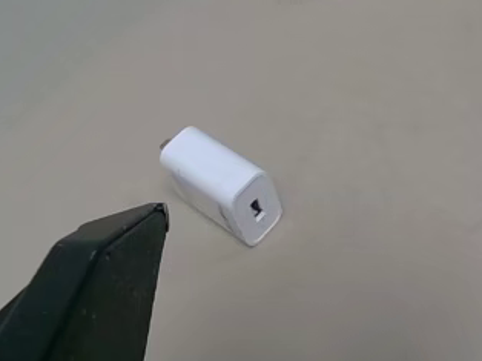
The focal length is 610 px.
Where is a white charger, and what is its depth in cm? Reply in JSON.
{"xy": [220, 183], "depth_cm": 24.4}
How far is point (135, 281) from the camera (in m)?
0.09
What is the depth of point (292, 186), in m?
0.28
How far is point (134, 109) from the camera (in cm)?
33.2
